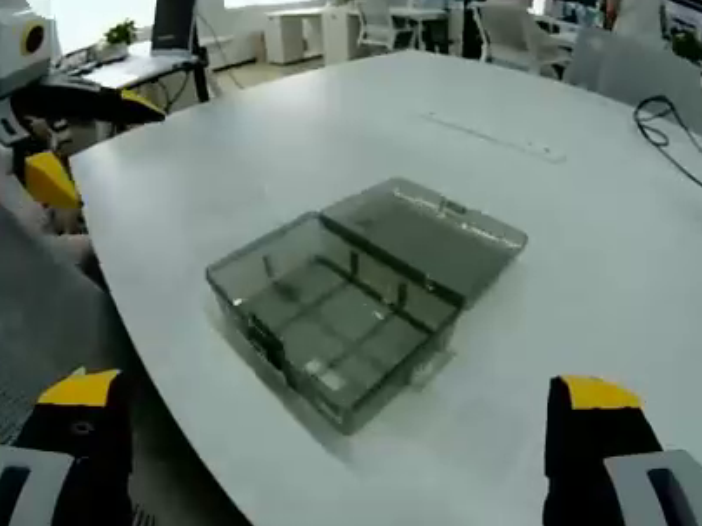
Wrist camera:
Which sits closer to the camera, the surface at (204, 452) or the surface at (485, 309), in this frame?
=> the surface at (204, 452)
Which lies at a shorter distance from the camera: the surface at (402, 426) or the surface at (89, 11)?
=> the surface at (402, 426)
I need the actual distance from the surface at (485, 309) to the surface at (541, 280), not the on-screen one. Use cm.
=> 6.9 cm
